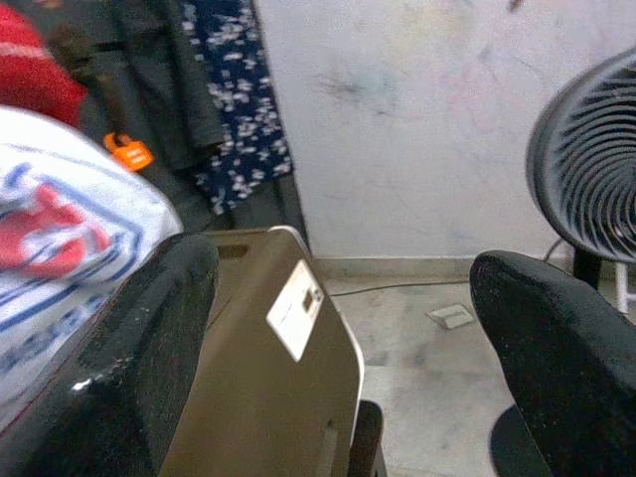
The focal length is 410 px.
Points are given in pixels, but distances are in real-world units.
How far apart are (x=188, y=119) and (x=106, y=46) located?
198mm

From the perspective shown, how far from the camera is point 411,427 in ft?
3.144

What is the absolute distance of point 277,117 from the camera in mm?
1158

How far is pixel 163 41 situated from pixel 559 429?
951mm

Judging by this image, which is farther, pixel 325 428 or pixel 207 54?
pixel 207 54

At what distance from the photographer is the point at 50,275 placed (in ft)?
0.900

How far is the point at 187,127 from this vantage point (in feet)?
2.753

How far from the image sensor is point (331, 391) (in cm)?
38.5

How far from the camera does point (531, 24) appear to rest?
1066mm

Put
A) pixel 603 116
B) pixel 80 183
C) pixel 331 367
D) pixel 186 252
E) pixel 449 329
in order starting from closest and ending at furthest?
pixel 186 252 → pixel 80 183 → pixel 331 367 → pixel 603 116 → pixel 449 329

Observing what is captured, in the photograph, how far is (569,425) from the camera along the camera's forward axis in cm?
6.7

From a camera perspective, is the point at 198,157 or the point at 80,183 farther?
the point at 198,157

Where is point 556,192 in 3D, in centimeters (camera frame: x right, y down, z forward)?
(29.7, -5.9, 50.6)

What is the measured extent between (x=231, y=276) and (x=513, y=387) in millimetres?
304

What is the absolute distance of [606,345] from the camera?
0.061m

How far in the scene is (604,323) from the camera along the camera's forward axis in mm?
64

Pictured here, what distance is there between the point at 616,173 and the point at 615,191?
0.075ft

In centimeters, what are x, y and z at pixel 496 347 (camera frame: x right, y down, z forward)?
(4.0, 2.5, 9.2)

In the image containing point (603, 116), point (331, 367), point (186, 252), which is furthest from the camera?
point (603, 116)

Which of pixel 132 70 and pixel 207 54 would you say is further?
pixel 207 54

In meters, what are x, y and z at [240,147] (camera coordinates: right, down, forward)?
(-0.209, -0.242, 1.066)

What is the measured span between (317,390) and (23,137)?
1.056 ft

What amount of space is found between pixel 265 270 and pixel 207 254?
0.864 feet
